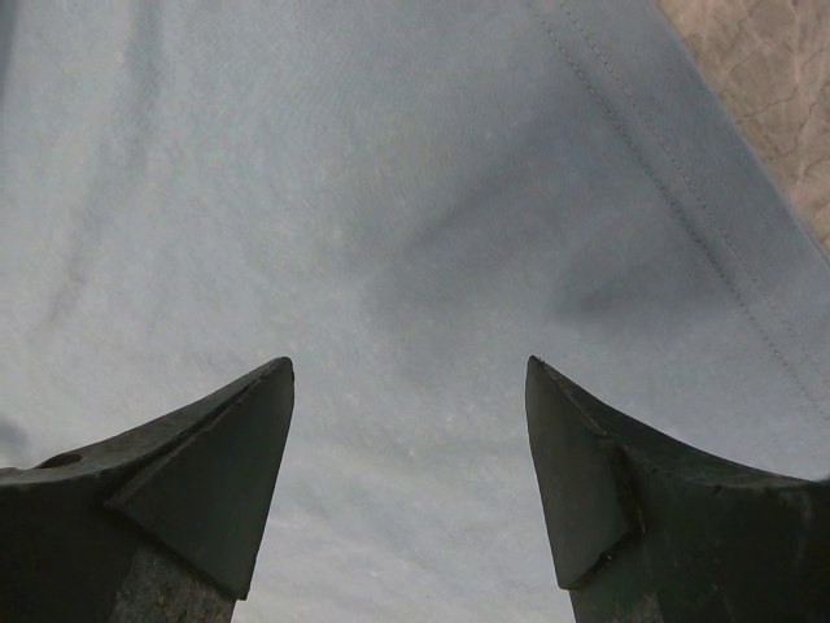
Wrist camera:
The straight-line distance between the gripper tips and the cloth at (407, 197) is 56mm.
